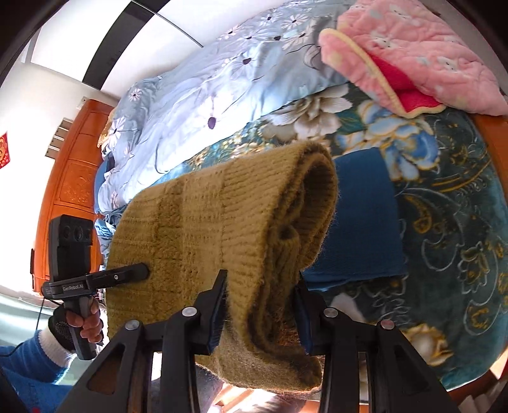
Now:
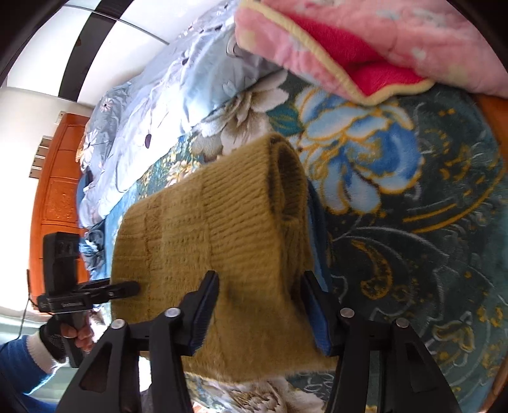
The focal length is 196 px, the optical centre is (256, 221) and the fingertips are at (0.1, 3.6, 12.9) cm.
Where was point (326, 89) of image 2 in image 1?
[381, 104]
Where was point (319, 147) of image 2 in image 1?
[378, 140]
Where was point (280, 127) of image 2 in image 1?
[348, 125]
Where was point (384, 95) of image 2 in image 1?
[417, 113]
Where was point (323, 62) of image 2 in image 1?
[384, 87]
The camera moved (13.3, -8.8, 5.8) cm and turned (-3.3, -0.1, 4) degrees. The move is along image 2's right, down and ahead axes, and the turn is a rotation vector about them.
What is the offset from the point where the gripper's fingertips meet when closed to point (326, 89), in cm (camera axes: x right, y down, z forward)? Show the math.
Same point in image 1: (381, 104)
Lens distortion: too large to triangulate
Depth ≈ 18.8 cm
Right of the camera ≈ 8.5 cm
Down from the camera ≈ -16.2 cm
From the fingertips = (right, down, depth) - fingertips = (8.5, -16.2, 18.8) - (0.1, 3.6, 12.9) = (8.4, -19.8, 5.9) cm
Would closing now pinch that exact spot? no
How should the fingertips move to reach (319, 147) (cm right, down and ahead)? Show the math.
Same point in image 1: (378, 140)
Lens distortion: too large to triangulate
Depth ≈ 20.9 cm
Right of the camera ≈ 7.4 cm
Down from the camera ≈ -8.6 cm
From the fingertips = (right, down, depth) - fingertips = (7.4, -8.6, 20.9) - (0.1, 3.6, 12.9) = (7.3, -12.2, 8.0) cm
Would closing now pinch that exact spot? no
